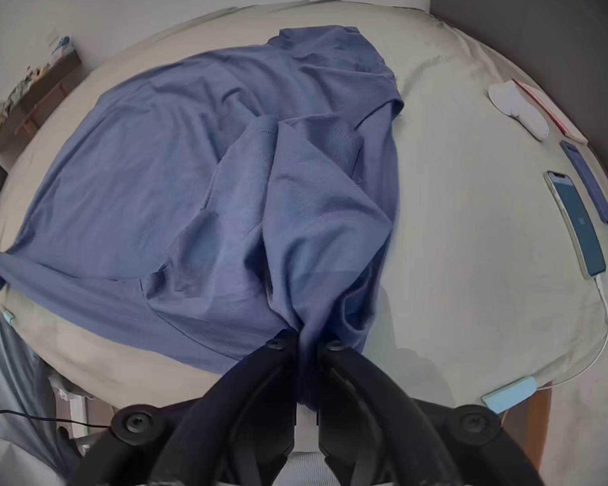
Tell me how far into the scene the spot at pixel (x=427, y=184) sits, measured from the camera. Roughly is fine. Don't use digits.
One hundred sixty-nine millimetres
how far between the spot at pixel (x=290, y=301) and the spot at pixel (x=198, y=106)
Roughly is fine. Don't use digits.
Two hundred fifty-seven millimetres
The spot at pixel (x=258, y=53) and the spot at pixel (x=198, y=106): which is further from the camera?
The spot at pixel (x=258, y=53)
